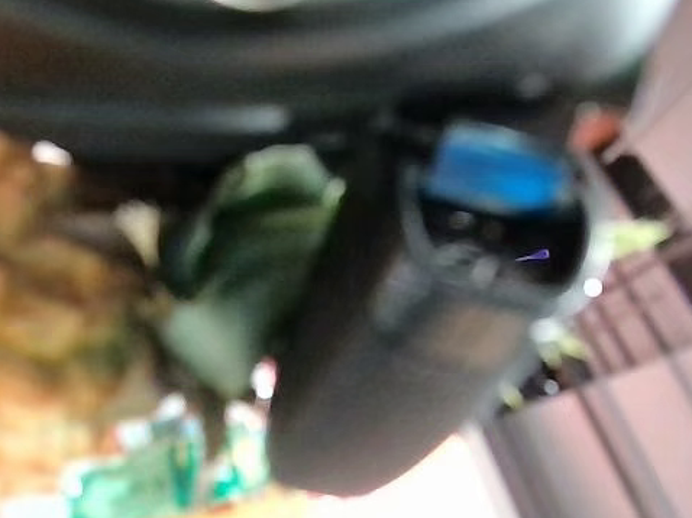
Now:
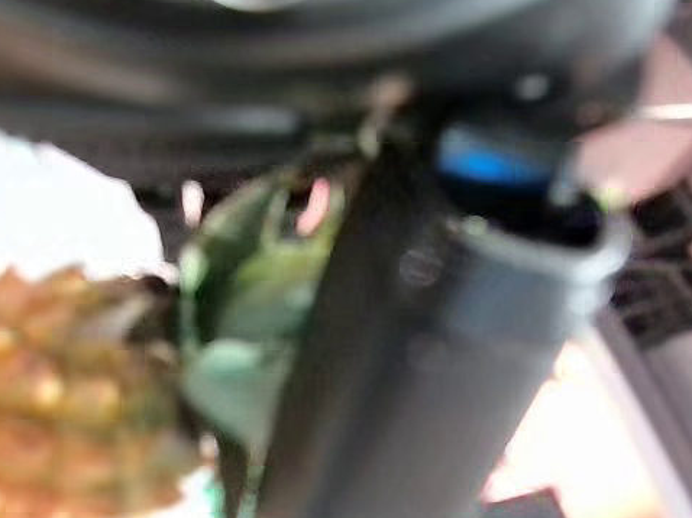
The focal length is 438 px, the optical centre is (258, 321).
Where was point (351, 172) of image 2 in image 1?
on the gripper
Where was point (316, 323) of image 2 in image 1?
on the gripper
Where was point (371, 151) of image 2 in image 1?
on the gripper
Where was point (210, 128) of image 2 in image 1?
on the gripper
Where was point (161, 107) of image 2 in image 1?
on the gripper
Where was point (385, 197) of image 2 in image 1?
on the gripper
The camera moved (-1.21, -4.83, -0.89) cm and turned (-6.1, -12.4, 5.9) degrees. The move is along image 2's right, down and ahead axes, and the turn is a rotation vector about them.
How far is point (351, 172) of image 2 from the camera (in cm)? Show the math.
Match in image 1: it moves with the camera, so can't triangulate
Estimated depth ≈ 6.8 cm
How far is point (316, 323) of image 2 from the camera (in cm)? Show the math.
Match in image 1: it moves with the camera, so can't triangulate
Estimated depth ≈ 6.5 cm
